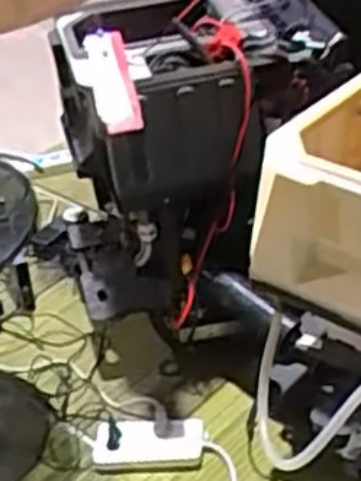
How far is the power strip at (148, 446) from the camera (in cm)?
161.8
